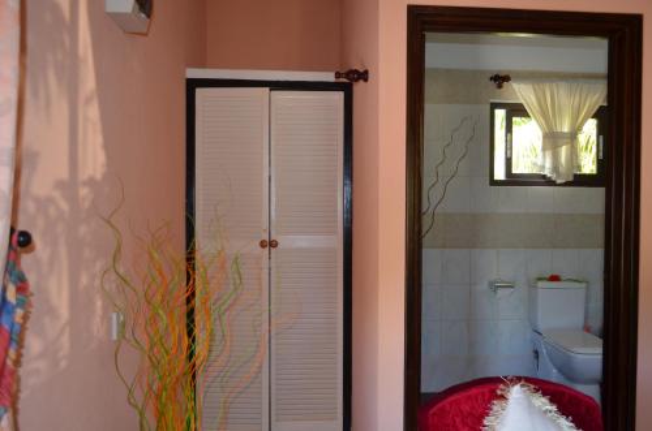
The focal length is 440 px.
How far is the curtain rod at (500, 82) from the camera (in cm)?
291.0
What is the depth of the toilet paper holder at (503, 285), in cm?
293.6
